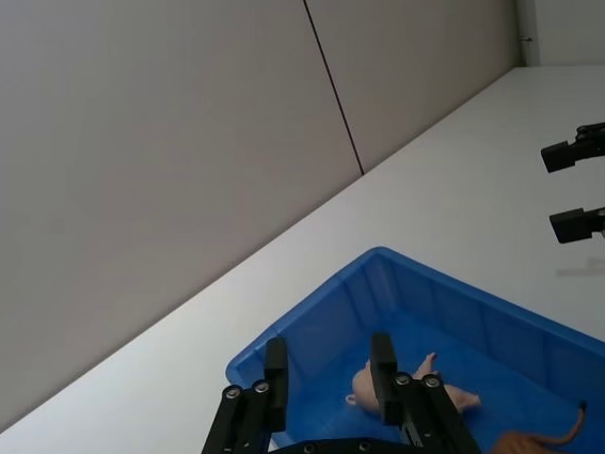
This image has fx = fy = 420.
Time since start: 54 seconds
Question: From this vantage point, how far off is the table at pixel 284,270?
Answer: 536 mm

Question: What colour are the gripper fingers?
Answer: The gripper fingers are black.

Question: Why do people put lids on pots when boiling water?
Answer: A lid traps heat, so the water boils faster.

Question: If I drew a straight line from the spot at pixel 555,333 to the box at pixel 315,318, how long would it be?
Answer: 182 mm

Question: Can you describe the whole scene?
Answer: An open plastic bin with toy animals in it sits on a pale, flat surface next to a plain wall or panel. A gripper reaches in from the bottom of the view, and parts of what looks like another gripper show at the right edge.

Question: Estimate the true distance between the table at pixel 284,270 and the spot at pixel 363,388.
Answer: 234 mm

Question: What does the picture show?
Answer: A gripper is held over a bin containing a pink pig-like toy and a brown toy with a tail.

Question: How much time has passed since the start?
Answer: 54 seconds

